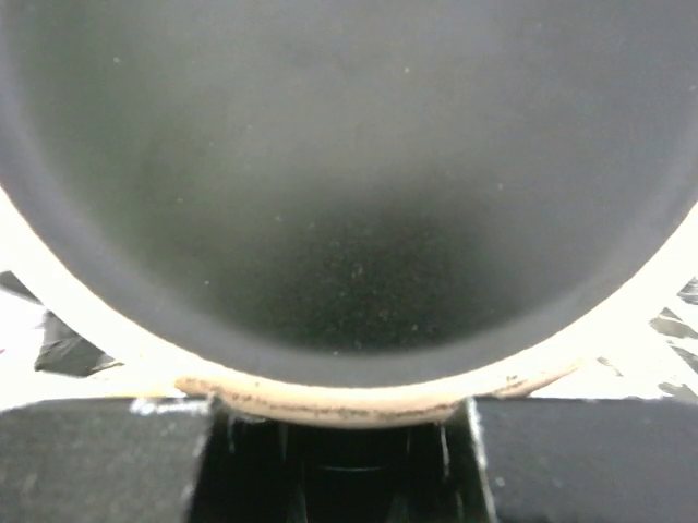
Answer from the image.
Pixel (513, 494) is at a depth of 2.9 centimetres.
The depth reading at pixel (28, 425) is 3.3 centimetres.
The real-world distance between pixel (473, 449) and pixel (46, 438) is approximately 3.2 centimetres.
